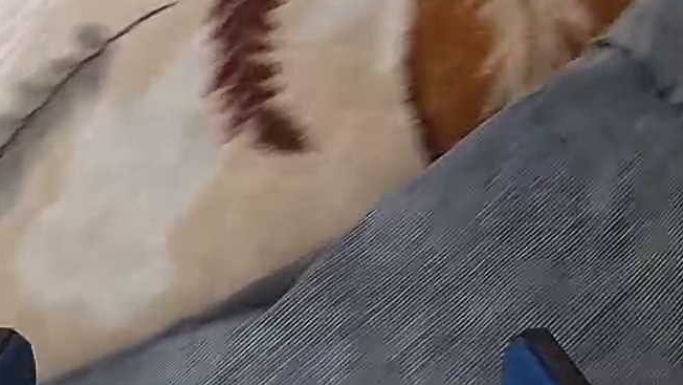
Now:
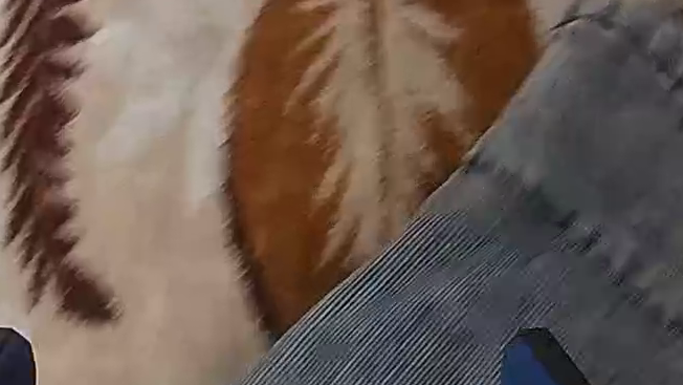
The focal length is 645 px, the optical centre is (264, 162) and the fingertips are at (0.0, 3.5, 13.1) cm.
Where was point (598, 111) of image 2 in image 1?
out of view
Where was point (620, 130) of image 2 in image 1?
out of view
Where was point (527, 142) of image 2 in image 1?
[637, 29]
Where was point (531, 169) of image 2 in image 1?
[639, 48]
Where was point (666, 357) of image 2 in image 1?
out of view
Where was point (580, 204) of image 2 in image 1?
[676, 80]
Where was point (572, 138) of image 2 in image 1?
[670, 31]
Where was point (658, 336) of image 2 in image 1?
out of view
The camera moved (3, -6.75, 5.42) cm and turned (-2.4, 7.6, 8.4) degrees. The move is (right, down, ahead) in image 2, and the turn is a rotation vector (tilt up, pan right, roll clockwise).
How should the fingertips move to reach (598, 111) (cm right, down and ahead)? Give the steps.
In image 1: out of view, so can't triangulate
Depth by eye ≈ 15.8 cm
Right of the camera ≈ 9.1 cm
Down from the camera ≈ -1.4 cm
From the fingertips = (right, down, depth) − fingertips = (9.1, -1.4, 15.8) − (0.0, 3.5, 13.1) = (9.1, -4.9, 2.7) cm
Between the fingers? no
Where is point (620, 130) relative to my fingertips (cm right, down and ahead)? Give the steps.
In image 1: out of view, so can't triangulate
Depth by eye ≈ 15.7 cm
Right of the camera ≈ 9.8 cm
Down from the camera ≈ -0.9 cm
From the fingertips = (right, down, depth) − fingertips = (9.8, -0.9, 15.7) − (0.0, 3.5, 13.1) = (9.8, -4.4, 2.6) cm
Between the fingers? no
